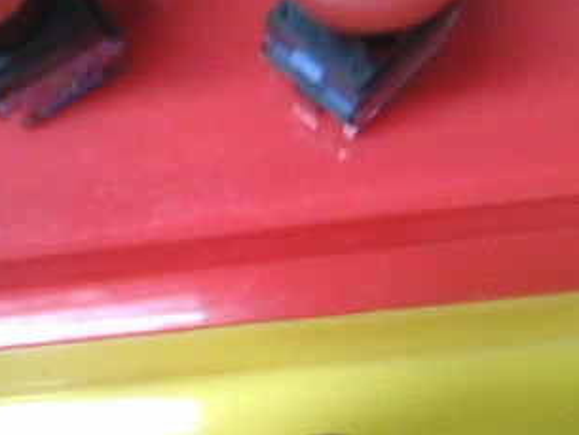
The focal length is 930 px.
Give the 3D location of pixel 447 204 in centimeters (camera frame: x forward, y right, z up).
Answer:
(24.2, 3.9, 0.3)

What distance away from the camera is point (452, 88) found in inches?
9.71

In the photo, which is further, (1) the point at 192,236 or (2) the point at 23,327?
(1) the point at 192,236

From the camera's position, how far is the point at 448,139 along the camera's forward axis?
0.802 feet

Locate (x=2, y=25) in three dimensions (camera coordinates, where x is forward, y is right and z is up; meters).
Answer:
(0.188, -0.058, 0.039)

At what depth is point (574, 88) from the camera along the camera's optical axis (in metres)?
0.247

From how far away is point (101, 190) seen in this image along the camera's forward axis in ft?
0.794

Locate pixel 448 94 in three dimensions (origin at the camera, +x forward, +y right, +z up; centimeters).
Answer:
(24.6, 3.9, 3.1)

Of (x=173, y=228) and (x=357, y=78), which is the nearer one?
(x=357, y=78)

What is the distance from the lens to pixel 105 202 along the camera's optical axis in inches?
9.51

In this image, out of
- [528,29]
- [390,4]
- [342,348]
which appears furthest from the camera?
[528,29]

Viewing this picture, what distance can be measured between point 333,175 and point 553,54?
0.062 metres

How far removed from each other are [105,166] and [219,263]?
0.050m

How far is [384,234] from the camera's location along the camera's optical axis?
0.730 feet

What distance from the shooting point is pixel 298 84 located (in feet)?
0.750

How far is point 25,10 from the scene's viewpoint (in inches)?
7.47

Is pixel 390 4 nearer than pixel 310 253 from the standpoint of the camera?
Yes

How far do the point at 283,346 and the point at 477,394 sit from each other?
0.050 metres

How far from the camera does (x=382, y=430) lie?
0.768 feet

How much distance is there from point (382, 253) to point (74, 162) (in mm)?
87

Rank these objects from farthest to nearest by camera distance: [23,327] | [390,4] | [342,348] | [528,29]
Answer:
[528,29], [342,348], [23,327], [390,4]

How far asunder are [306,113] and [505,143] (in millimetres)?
50

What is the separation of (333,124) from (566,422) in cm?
9.2
